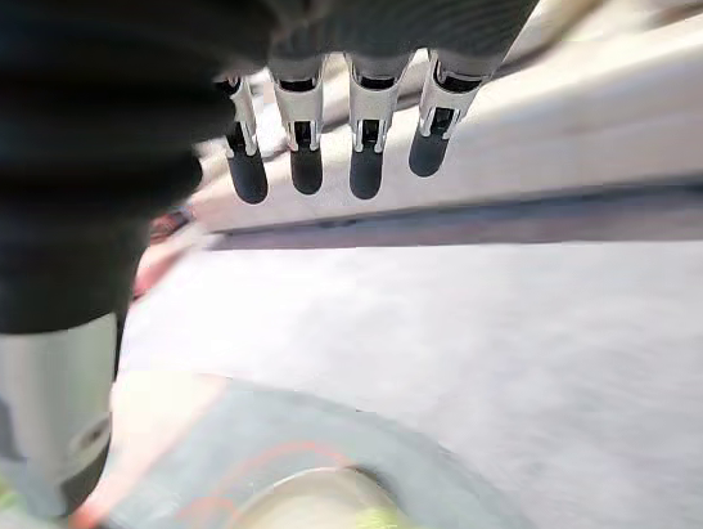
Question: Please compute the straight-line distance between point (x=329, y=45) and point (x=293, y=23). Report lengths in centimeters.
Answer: Measured point to point, point (x=329, y=45) and point (x=293, y=23) are 1.4 centimeters apart.

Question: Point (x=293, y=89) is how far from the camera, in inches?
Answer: From the lens, point (x=293, y=89) is about 5.0 inches away.

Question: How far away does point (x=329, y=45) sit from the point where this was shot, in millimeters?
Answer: The range from the camera to point (x=329, y=45) is 80 millimeters.

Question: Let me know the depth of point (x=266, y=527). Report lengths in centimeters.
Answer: From where the picture was taken, point (x=266, y=527) is about 30.9 centimeters away.

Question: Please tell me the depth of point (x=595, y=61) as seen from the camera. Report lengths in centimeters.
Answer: Point (x=595, y=61) appears at a camera distance of 91.4 centimeters.

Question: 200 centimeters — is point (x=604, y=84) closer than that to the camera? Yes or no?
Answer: Yes

